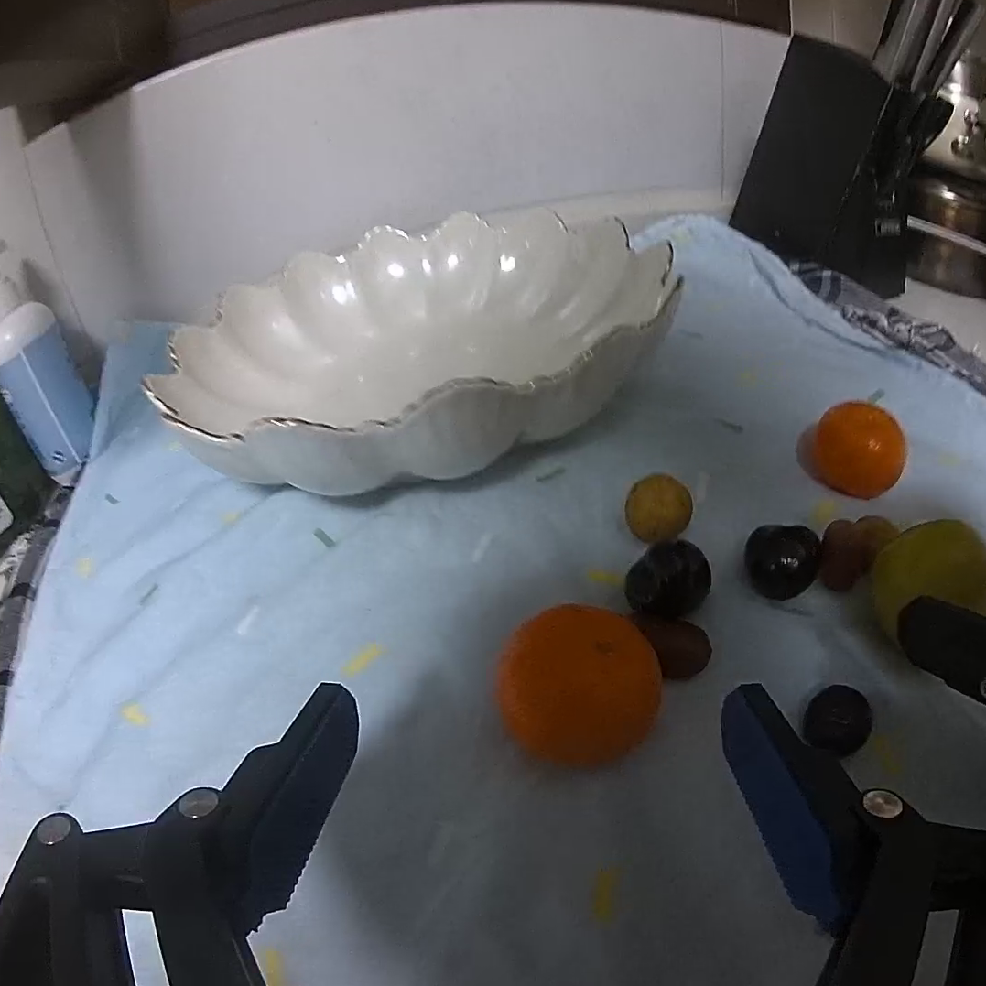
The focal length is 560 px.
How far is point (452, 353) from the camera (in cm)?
32.4
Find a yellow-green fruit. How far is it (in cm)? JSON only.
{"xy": [935, 565], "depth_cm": 14.3}
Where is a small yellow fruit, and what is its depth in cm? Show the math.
Position in the image: (657, 507)
Edge pixels: (624, 517), (692, 498)
Apparent size = √((692 − 624)² + (517 − 498)²) = 71 px
Physical size ≈ 2.7 cm
Distance = focal length × physical size / apparent size = 560 × 2.7 / 71 = 21.3 cm
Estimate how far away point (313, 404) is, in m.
0.301
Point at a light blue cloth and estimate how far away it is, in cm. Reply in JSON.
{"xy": [198, 615], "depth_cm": 20.0}
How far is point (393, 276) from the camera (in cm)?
36.1
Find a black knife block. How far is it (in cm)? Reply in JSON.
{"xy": [839, 167], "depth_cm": 32.0}
